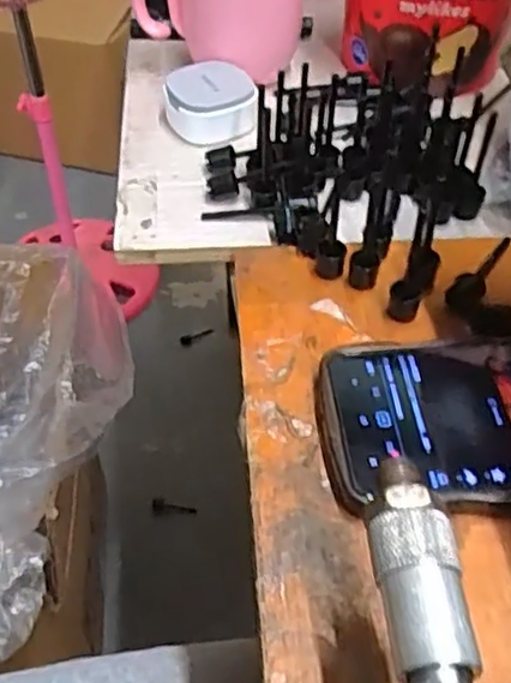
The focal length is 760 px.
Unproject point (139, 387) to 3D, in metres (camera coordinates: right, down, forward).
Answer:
(-0.190, 0.073, 1.242)

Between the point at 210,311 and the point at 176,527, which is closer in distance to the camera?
the point at 176,527

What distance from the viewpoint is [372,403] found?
0.324m

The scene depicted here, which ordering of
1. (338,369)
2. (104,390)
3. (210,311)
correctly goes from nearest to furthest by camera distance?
(338,369)
(104,390)
(210,311)

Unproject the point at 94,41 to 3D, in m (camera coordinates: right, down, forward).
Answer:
(-0.300, -0.559, 1.375)

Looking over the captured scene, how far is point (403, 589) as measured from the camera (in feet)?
0.688

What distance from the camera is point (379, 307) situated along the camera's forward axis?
37.4 centimetres

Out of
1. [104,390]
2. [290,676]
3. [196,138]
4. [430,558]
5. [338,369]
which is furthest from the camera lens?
[104,390]

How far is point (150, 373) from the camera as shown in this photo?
4.133 feet

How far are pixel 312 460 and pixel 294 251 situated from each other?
126 millimetres

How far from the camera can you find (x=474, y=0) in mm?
450

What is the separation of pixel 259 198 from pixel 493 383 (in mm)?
163

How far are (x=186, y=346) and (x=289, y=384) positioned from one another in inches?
37.91

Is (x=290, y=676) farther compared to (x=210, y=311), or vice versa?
(x=210, y=311)

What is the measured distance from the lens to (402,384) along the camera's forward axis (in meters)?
0.329

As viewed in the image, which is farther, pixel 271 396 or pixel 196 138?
pixel 196 138

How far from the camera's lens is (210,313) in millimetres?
1342

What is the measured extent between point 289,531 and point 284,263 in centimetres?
14.8

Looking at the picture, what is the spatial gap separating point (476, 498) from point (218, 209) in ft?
0.691

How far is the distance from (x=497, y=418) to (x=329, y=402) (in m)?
0.068

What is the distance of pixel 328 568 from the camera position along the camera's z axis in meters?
0.290

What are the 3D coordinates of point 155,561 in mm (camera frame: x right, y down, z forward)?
(-139, 299, 1061)

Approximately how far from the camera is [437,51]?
46.8 centimetres
